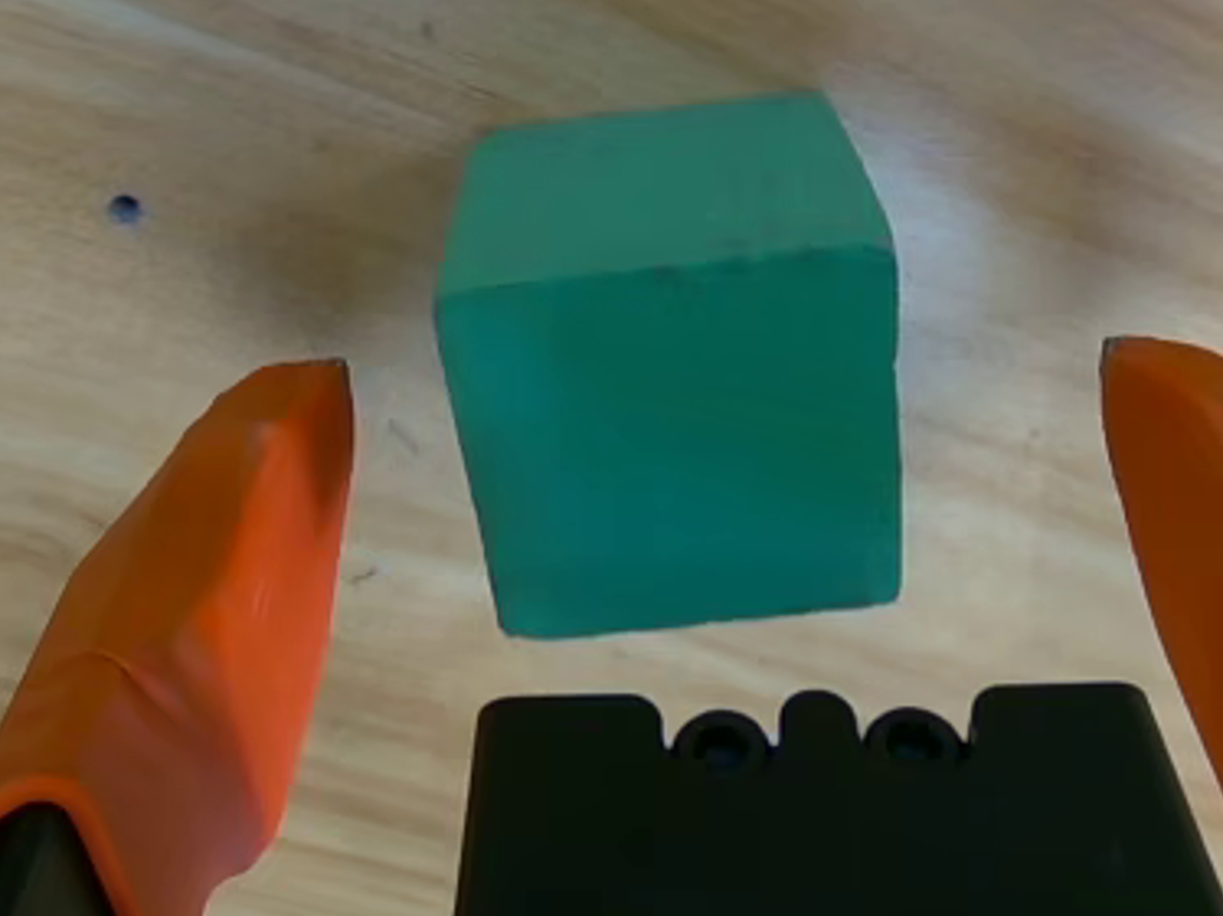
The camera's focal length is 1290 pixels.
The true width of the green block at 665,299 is 0.039 m.
